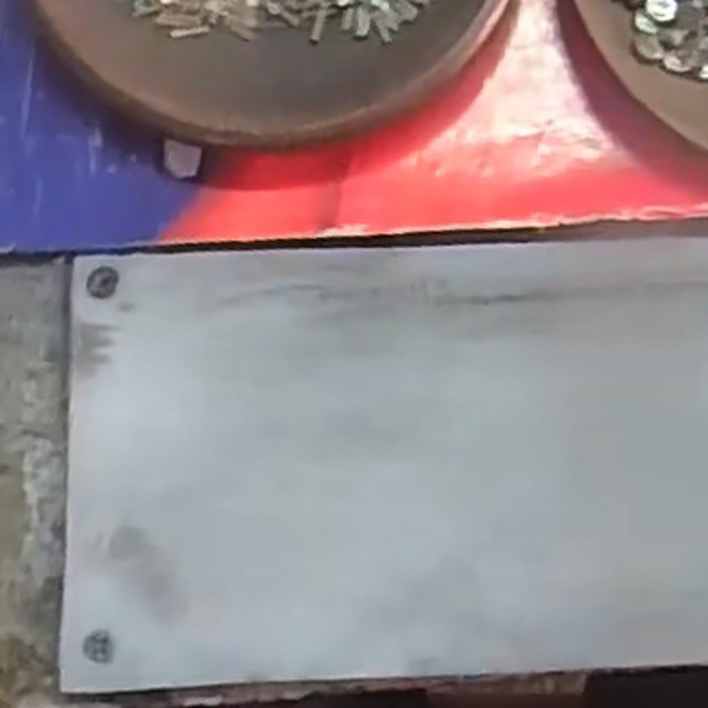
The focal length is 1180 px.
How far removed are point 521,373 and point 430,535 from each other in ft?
0.133

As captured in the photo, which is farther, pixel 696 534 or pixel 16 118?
pixel 16 118

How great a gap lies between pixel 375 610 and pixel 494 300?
0.237 feet

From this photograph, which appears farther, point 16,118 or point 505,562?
point 16,118

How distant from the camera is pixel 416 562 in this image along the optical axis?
25.6cm

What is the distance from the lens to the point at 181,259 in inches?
10.57

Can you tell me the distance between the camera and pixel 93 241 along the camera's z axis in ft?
0.900

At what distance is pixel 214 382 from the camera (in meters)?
0.263

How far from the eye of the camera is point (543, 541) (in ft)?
0.834

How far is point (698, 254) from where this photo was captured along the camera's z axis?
0.851 ft

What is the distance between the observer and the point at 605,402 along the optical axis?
256 millimetres

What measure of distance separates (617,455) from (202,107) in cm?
11.9

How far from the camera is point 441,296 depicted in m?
0.262

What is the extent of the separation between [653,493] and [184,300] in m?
0.111

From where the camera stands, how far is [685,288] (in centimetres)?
25.8

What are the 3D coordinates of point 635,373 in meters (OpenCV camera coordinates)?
(0.062, 0.004, 0.256)

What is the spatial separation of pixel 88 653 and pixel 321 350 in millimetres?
81

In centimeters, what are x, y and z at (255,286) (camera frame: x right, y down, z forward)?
(-2.1, -1.5, 26.5)

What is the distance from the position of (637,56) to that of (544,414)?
84 millimetres

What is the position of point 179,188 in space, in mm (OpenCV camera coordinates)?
(-40, -38, 276)
